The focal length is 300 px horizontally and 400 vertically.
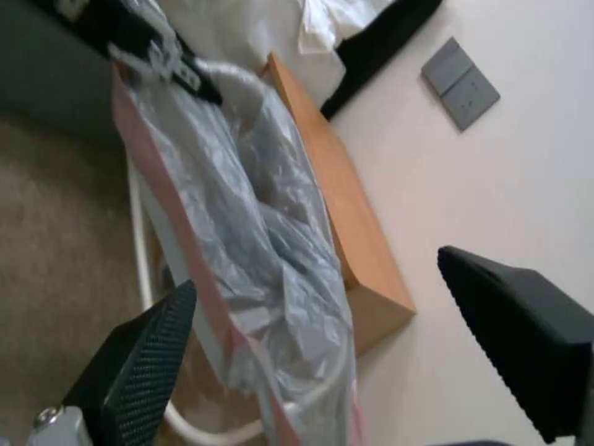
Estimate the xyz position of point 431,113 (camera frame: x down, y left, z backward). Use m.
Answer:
(-0.204, -0.322, -0.718)

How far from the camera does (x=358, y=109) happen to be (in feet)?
2.758

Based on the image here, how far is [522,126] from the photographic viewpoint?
1.974ft

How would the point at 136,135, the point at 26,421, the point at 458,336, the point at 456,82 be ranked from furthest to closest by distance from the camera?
the point at 456,82 > the point at 458,336 > the point at 26,421 > the point at 136,135

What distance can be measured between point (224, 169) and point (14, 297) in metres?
0.463

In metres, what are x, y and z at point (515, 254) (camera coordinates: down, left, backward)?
(0.041, -0.414, -0.564)

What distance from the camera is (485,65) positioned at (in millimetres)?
666

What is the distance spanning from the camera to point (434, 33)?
754 mm

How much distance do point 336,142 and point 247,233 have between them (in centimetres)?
54.3

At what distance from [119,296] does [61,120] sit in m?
0.304

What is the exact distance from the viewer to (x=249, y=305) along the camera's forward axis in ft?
0.725

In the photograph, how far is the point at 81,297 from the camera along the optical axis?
0.548 metres

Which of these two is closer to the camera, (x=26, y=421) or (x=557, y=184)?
(x=26, y=421)

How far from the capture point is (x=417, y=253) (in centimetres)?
67.0

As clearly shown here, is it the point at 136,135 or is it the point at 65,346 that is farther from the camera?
the point at 65,346

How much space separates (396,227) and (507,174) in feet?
0.764

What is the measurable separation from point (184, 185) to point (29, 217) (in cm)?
49.0

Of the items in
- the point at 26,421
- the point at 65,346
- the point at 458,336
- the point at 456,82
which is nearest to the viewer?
the point at 26,421

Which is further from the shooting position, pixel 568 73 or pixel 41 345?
pixel 568 73

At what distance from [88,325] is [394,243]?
2.090 feet

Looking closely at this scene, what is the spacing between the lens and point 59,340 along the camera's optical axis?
49.5 centimetres

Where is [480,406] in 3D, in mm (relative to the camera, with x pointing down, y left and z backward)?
(249, -336, -546)

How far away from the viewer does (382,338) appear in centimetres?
66.2
